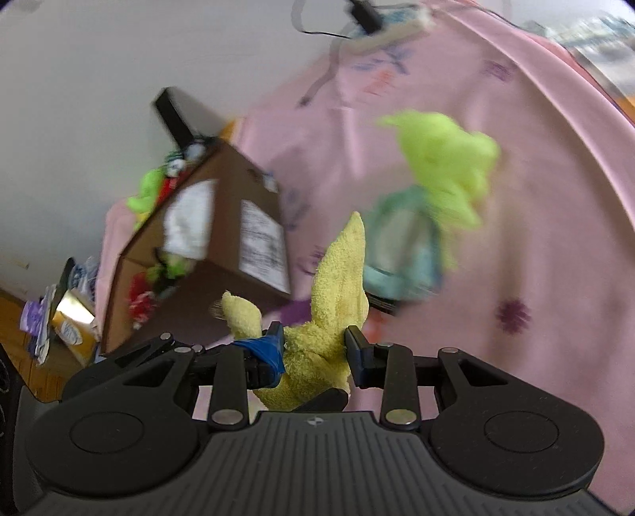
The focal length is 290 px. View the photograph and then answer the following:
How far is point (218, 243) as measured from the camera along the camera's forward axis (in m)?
0.25

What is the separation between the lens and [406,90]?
0.34 m

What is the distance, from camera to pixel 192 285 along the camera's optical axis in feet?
0.82

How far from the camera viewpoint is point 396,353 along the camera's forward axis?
8.9cm

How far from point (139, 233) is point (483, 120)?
533 mm

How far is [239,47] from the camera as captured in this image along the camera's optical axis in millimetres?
517

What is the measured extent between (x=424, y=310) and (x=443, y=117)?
0.16 m

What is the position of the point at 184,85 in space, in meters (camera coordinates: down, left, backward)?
(-0.420, 0.321, -0.575)

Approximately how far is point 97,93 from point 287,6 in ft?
1.74

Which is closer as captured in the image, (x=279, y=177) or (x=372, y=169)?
(x=372, y=169)

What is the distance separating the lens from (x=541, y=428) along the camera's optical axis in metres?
0.04

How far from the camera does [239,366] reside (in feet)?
0.26

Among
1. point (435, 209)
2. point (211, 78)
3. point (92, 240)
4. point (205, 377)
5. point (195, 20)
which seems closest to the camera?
point (205, 377)

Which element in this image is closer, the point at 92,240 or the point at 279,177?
the point at 279,177

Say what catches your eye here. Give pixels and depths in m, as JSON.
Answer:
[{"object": "bright green soft toy", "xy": [449, 175], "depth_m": 0.197}, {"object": "pink cloth", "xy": [536, 238], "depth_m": 0.180}, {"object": "brown cardboard box", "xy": [222, 254], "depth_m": 0.249}]

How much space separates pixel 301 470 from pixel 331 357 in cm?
8.9

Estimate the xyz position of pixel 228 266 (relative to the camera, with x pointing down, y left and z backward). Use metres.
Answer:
(0.007, 0.077, -0.250)

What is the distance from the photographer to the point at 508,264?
7.44 inches
